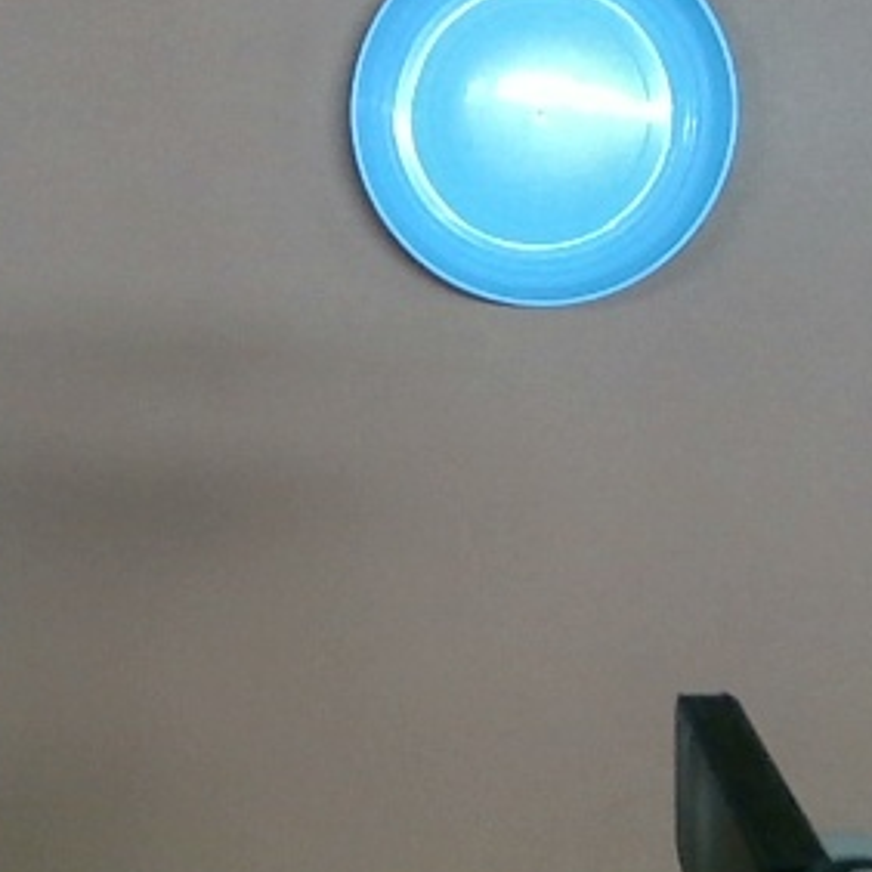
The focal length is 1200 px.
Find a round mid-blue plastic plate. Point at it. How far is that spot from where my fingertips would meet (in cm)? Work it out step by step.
Where the fingertips would meet: at (326, 715), depth: about 16.4 cm
Round mid-blue plastic plate: at (545, 72), depth: about 62.6 cm
Ahead = object depth - fingertip depth = 62.6 - 16.4 = 46.2 cm
Right of the fingertips: about 8.4 cm
Down from the fingertips: about -16.8 cm
Distance = sqrt(ahead^2 + right^2 + down^2) = sqrt(46.2^2 + 8.4^2 + (-16.8)^2) = 49.9 cm
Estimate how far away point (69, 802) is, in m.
0.666
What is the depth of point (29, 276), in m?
0.641
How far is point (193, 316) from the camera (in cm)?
64.3
